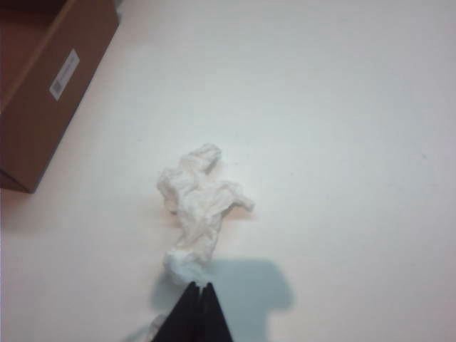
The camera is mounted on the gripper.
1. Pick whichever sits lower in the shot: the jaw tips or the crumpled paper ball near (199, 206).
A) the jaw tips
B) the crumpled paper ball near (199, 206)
A) the jaw tips
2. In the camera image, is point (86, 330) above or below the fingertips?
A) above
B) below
B) below
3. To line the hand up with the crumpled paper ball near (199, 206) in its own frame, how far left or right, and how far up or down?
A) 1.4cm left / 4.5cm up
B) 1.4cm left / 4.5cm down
B) 1.4cm left / 4.5cm down
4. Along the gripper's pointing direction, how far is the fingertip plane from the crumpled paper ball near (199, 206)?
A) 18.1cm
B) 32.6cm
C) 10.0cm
C) 10.0cm
